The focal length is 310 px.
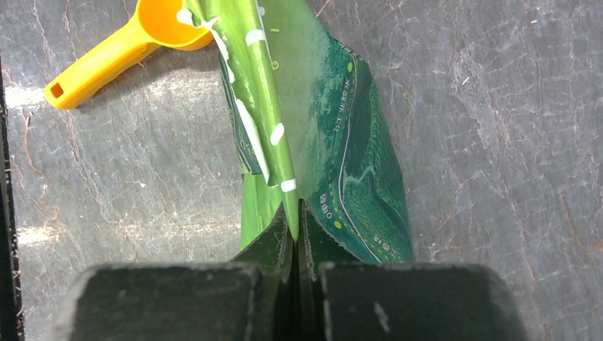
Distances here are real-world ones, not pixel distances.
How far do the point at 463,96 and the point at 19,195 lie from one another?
17.12 inches

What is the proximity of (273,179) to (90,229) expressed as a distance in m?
0.272

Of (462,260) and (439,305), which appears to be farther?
(462,260)

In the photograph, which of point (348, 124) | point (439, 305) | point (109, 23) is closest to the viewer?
point (439, 305)

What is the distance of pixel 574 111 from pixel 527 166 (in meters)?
0.070

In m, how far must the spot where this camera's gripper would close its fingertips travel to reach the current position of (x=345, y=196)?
0.036

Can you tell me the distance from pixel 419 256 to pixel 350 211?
6.50 inches

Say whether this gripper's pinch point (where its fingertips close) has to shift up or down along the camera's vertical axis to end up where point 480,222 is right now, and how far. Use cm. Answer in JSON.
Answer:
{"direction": "down", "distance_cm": 3.3}

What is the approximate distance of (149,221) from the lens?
29.3cm

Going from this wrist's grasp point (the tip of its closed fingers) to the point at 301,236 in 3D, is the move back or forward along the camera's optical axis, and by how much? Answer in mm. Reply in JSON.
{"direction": "back", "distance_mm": 51}

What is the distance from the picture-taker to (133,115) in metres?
0.288

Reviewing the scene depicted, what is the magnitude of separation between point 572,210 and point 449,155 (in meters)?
0.134

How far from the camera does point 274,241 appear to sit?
9.4 cm

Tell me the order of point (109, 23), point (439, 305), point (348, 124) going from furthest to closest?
point (109, 23), point (348, 124), point (439, 305)

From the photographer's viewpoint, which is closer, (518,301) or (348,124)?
(348,124)

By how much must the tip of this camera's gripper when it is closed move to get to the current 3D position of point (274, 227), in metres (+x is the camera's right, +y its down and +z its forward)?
(-0.007, 0.002, -0.043)

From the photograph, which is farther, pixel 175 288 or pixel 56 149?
pixel 56 149

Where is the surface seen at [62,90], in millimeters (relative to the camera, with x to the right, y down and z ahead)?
(-215, -73, 274)

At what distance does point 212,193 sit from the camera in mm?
292

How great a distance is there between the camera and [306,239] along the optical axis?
95mm

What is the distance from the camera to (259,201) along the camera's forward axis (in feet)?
0.516

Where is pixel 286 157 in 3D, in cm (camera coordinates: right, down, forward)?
(-0.4, -0.5, 10.1)

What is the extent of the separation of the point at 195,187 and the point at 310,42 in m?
0.195

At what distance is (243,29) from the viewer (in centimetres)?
10.1

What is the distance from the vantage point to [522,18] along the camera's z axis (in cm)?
28.9

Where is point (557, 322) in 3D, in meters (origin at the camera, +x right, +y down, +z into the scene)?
(0.255, 0.150, 0.302)

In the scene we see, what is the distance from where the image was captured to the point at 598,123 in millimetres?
294
